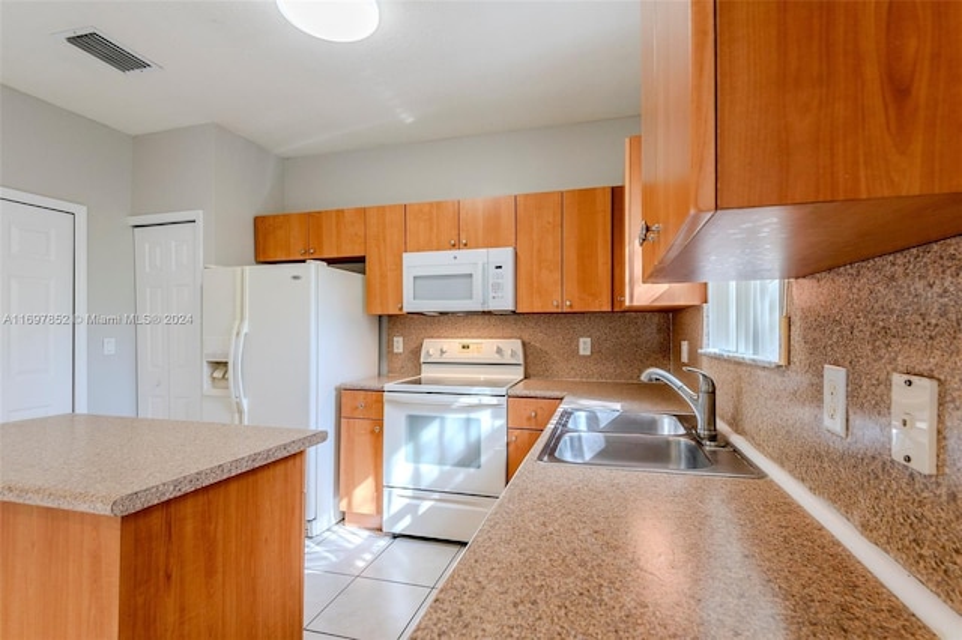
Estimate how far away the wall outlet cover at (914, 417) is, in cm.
54.9
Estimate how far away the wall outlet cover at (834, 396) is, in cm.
75.8
